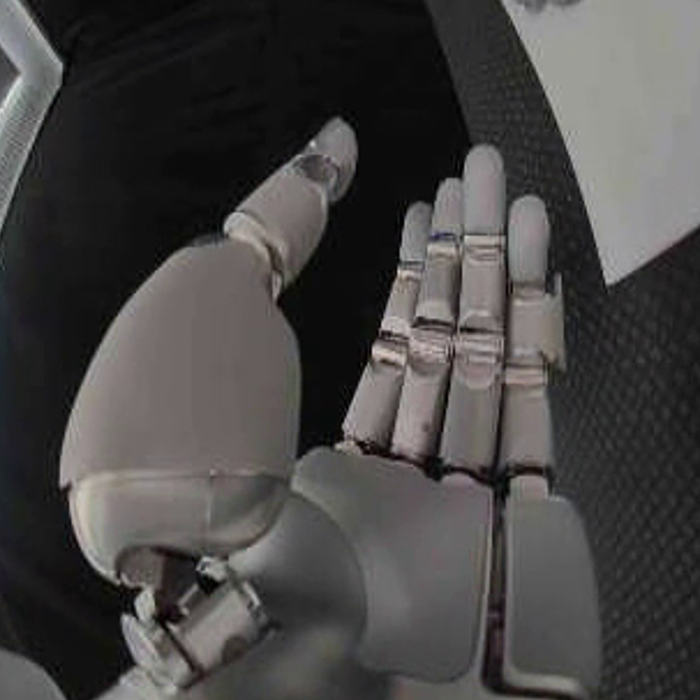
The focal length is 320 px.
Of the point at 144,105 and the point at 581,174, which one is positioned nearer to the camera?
the point at 581,174

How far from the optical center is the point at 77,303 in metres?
0.760

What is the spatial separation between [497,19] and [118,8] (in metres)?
2.018

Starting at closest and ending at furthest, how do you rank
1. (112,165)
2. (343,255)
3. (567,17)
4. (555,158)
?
(567,17) < (555,158) < (343,255) < (112,165)

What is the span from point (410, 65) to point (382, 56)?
0.302 feet

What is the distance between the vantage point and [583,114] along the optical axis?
5.17 inches

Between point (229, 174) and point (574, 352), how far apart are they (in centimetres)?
84.1

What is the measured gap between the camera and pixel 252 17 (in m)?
0.861

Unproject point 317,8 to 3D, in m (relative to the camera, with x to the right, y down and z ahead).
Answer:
(-0.101, -0.969, 0.834)

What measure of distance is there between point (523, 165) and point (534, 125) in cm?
3.3

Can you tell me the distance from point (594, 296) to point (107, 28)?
2095 mm

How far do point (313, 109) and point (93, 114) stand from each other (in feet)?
3.381

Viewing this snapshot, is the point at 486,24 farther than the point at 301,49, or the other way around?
the point at 301,49

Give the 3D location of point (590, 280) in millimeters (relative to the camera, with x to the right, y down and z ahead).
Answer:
(154, -28, 167)

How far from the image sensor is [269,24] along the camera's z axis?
0.844 m

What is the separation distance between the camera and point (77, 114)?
0.905 metres

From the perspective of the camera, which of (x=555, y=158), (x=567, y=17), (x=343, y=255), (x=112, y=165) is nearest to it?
(x=567, y=17)

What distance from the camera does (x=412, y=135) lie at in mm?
737

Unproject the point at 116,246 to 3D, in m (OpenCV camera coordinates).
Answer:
(-0.713, -0.226, 0.770)

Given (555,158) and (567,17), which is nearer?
(567,17)

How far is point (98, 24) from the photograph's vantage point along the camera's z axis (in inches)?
38.12

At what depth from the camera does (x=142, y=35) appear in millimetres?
937

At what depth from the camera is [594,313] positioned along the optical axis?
167mm
